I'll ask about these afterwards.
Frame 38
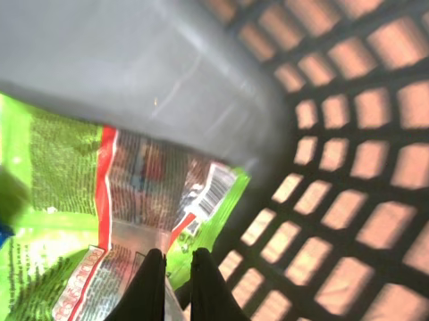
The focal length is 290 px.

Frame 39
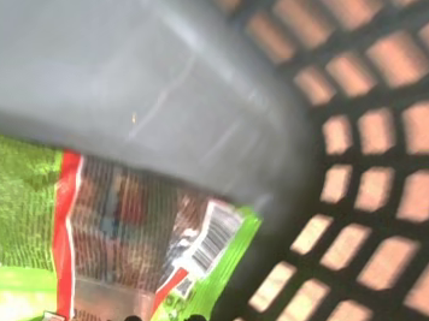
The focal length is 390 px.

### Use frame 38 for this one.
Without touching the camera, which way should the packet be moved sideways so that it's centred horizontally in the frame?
right

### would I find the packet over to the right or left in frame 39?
left

